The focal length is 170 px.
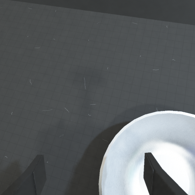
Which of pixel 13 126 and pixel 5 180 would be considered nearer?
pixel 5 180

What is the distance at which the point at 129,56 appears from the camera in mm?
291

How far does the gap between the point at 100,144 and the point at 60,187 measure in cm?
8.1

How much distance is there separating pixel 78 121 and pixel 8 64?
173 millimetres

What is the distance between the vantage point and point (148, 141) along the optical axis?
23.3cm

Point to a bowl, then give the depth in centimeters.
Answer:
[167,147], 23.3 centimeters

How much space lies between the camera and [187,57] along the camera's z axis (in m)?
0.28

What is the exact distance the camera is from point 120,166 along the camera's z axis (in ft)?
0.72

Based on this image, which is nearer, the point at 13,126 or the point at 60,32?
the point at 13,126

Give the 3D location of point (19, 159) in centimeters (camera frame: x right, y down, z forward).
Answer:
(-11.7, 9.3, 25.6)

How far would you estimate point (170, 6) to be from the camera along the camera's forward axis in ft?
1.83

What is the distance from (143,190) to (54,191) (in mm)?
121

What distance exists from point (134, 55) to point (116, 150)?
0.17m

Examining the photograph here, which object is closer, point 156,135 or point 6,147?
point 156,135

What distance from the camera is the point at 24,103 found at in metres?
0.28

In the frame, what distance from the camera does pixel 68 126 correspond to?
264 millimetres

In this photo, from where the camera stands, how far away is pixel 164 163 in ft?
0.75

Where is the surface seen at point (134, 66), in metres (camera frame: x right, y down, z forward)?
(0.062, -0.053, 0.284)
